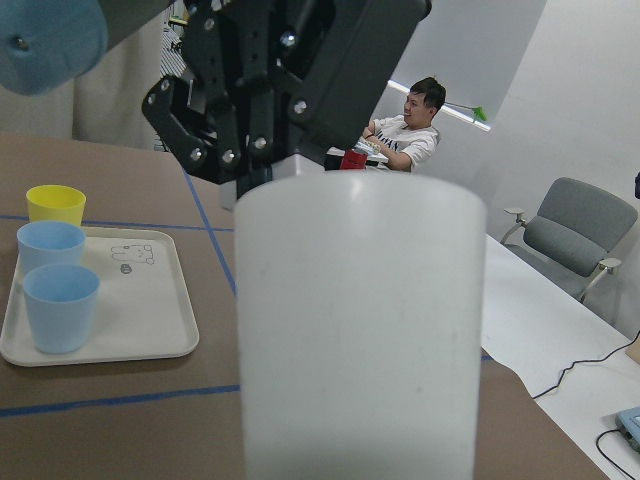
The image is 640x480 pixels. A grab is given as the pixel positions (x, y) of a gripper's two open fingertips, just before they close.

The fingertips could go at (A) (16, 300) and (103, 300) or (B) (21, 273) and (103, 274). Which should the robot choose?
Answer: A

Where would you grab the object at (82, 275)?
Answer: [[15, 302], [104, 301]]

